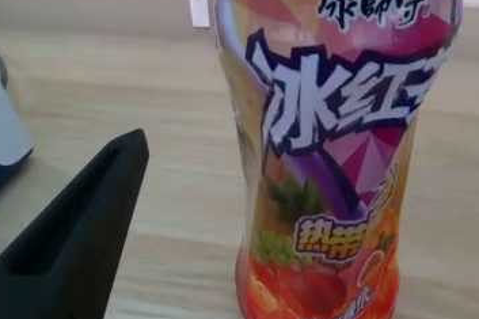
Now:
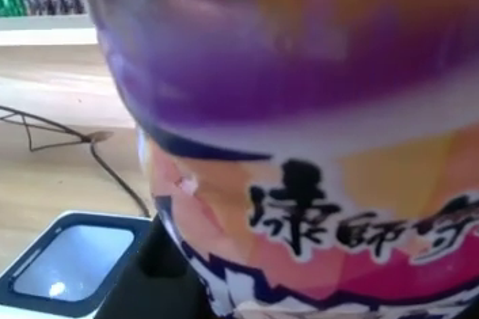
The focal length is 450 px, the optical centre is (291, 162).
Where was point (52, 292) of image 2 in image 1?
out of view
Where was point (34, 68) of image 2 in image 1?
out of view
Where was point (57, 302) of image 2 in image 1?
out of view
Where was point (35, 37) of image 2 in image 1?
out of view
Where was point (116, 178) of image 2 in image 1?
out of view
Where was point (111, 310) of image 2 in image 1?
on the gripper
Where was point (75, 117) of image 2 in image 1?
out of view
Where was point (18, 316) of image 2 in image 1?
out of view
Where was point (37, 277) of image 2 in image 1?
out of view
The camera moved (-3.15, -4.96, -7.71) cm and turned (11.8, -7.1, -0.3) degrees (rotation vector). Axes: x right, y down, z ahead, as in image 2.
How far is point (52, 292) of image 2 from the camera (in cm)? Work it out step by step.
Same point in image 1: out of view, so can't triangulate
Depth ≈ 28.0 cm
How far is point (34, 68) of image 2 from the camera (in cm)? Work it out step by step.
Same point in image 1: out of view, so can't triangulate
Depth ≈ 69.5 cm
